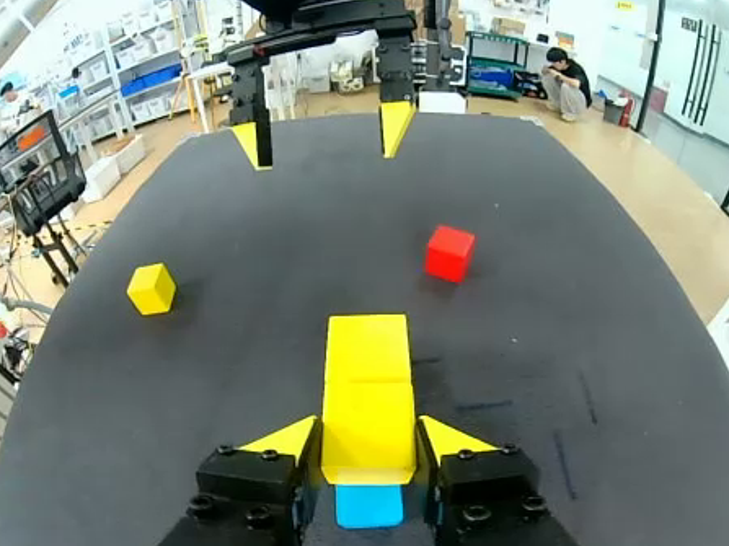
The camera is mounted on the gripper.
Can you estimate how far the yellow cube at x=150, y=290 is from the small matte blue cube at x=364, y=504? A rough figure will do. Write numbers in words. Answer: two hundred twenty-six millimetres
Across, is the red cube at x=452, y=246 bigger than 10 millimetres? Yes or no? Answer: yes
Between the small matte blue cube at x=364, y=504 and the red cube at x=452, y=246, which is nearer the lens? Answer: the small matte blue cube
